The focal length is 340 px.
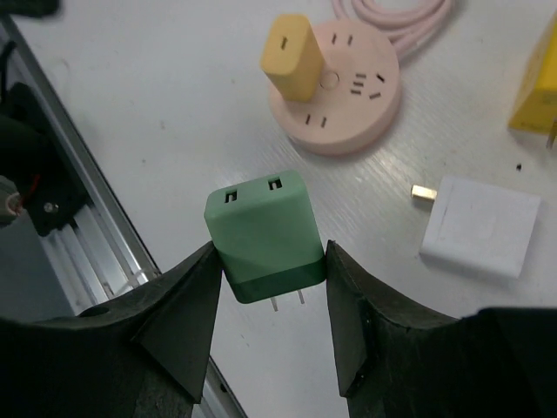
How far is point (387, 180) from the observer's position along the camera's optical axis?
0.256 metres

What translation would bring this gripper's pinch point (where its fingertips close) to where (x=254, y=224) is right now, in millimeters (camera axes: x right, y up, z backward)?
(-6, 12, 23)

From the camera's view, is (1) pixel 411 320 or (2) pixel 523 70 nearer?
(1) pixel 411 320

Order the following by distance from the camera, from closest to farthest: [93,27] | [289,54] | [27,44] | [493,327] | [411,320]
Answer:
[493,327], [411,320], [289,54], [93,27], [27,44]

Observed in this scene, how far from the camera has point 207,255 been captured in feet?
0.408

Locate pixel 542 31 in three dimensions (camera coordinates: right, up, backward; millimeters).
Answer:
(179, 122, -236)

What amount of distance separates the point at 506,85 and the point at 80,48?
0.444 metres

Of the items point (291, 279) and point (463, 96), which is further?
point (463, 96)

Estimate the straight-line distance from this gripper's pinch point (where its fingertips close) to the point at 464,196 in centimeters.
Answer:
13.2

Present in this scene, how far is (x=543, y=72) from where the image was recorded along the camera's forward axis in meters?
0.181

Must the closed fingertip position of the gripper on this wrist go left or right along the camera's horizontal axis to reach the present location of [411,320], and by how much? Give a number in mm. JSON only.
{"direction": "right", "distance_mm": 30}

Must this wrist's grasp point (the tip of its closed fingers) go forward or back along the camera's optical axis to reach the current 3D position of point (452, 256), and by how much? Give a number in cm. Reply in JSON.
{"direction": "forward", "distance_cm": 5.7}

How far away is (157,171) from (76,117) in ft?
0.468

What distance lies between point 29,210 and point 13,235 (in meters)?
0.043

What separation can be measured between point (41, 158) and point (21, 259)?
0.115 m

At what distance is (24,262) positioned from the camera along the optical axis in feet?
1.224

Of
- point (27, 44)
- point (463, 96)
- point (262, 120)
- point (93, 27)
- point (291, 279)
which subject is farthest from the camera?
point (27, 44)

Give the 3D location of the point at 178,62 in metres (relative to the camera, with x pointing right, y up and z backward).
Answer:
(-0.108, 0.147, -0.345)

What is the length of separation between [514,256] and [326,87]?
0.545 feet

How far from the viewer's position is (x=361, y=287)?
93mm

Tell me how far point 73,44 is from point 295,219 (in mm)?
430

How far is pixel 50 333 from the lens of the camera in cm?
4.3

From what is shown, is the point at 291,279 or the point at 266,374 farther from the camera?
the point at 266,374

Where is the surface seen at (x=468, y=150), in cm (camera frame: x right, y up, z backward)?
(13.0, 4.0, -24.0)

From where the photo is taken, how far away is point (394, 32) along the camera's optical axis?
269 mm

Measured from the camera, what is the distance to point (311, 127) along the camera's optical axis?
0.253m

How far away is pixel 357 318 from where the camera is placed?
0.259 feet
